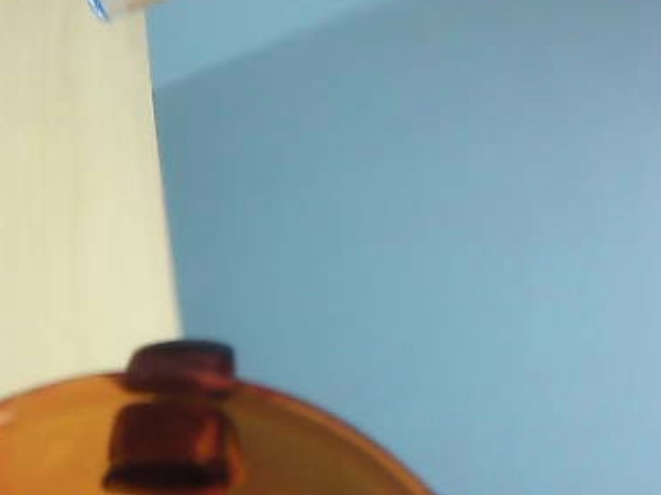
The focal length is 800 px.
Q1. At what distance from the camera does the point at 520,356 appear? Round it.
A1. 1.8 meters

Q2. Could you estimate how far the point at 538,323 is from the camera? Round it.
A2. 1.9 meters

Q3. Depth of the point at 573,367 from the viewer? Round it.
A3. 1.8 meters

Q4. What depth does the camera see the point at 270,317 at? Round it.
A4. 2.1 meters

